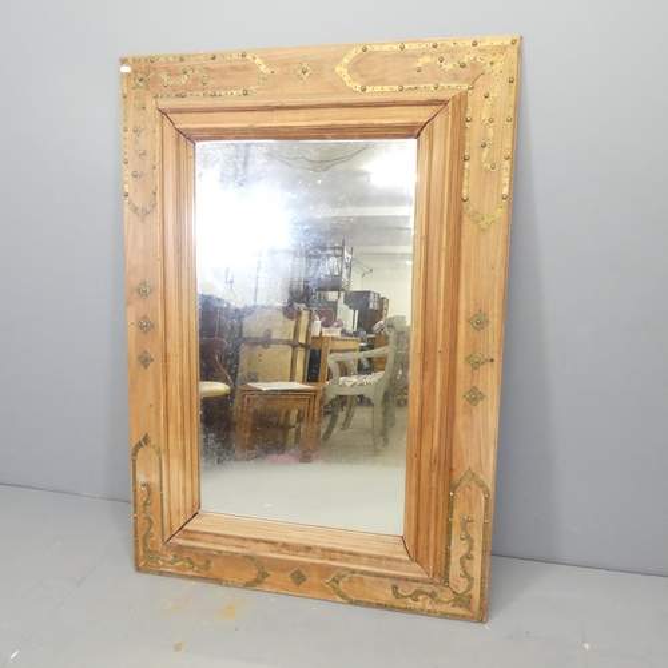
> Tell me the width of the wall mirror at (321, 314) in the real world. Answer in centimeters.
~79.2 cm
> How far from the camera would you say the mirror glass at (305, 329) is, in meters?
~1.452 m
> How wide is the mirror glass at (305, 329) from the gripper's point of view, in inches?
~17.8 in
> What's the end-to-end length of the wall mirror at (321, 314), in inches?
~45.6 in
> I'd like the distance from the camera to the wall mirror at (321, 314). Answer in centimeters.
~144.3 cm
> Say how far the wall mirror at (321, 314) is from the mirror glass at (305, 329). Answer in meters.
~0.048 m
